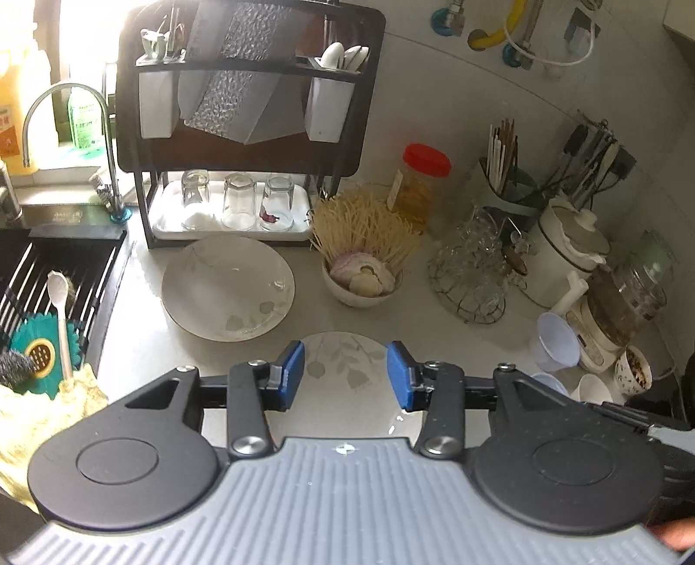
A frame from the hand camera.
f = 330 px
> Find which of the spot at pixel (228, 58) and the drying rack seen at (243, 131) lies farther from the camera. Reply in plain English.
The drying rack seen at (243, 131) is farther.
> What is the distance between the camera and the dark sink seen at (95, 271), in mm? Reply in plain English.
The depth is 443 millimetres.
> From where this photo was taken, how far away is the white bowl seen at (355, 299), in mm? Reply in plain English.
Approximately 432 millimetres.
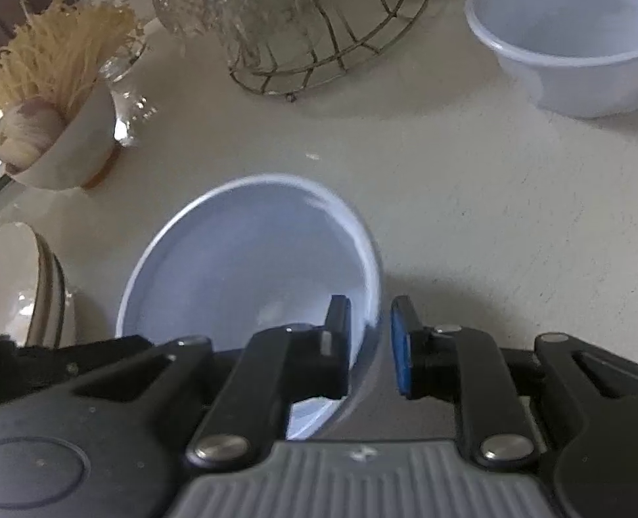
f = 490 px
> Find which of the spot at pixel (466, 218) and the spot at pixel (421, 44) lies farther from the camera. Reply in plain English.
The spot at pixel (421, 44) is farther.
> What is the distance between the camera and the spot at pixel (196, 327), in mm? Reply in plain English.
The depth is 198 millimetres.
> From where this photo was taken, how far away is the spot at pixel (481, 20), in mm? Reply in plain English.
Approximately 201 millimetres.
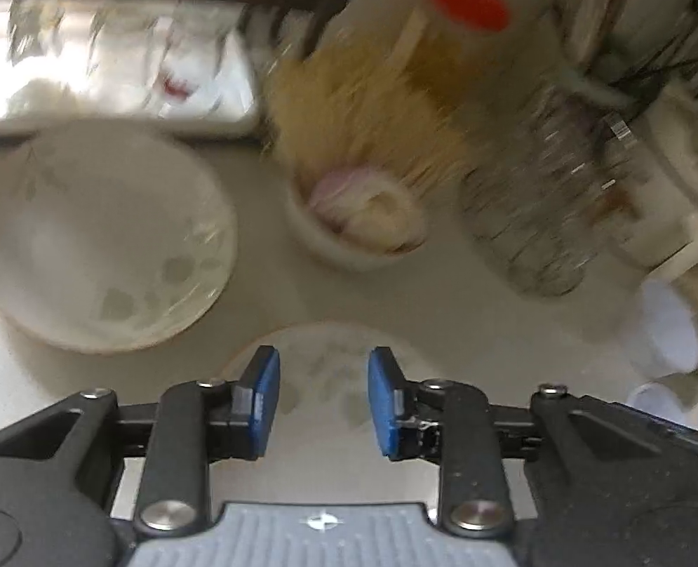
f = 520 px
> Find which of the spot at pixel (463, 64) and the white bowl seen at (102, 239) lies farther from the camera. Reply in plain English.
The spot at pixel (463, 64) is farther.
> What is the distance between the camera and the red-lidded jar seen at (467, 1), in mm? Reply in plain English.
The depth is 448 millimetres.
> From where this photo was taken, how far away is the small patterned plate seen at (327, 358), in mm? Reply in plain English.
Approximately 358 millimetres.
